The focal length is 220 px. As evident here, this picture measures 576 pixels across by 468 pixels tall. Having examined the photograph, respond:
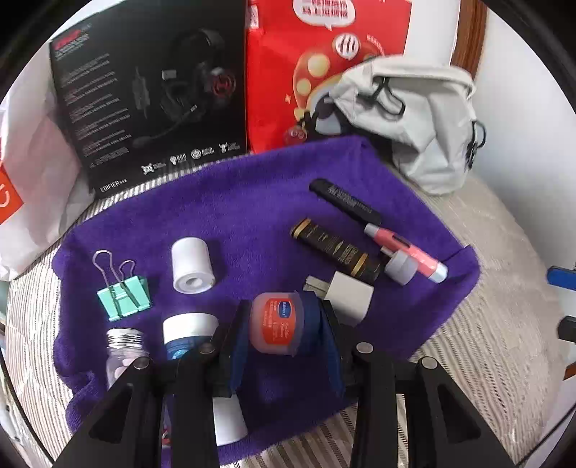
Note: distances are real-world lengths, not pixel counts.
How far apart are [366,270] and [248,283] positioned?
8.9cm

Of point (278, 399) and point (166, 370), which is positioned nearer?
point (166, 370)

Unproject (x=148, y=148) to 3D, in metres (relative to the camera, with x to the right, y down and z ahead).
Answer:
(-0.154, -0.115, 0.197)

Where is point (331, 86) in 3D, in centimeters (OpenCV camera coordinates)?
(5.4, -18.7, 19.8)

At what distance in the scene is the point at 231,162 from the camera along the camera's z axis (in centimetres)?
19.3

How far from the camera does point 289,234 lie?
0.188 m

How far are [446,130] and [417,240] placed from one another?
0.447ft

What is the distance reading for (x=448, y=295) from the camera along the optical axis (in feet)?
0.461

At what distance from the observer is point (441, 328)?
5.78 inches

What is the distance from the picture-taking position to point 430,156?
0.212 m

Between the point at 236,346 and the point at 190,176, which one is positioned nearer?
the point at 236,346

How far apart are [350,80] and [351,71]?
13 mm

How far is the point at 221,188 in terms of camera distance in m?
0.198

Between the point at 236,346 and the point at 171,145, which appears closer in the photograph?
the point at 236,346

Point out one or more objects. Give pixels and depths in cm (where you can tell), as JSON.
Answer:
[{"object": "small jar", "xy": [277, 324], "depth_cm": 10.4}, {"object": "clear bottle", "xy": [122, 353]}, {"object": "blue-labelled bottle", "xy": [189, 335], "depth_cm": 10.3}, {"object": "white plug adapter", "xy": [347, 297], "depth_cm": 13.0}, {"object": "purple towel", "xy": [252, 202], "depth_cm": 20.7}]

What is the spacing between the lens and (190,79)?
0.159 meters

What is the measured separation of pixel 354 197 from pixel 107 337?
0.832ft

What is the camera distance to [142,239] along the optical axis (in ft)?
0.561
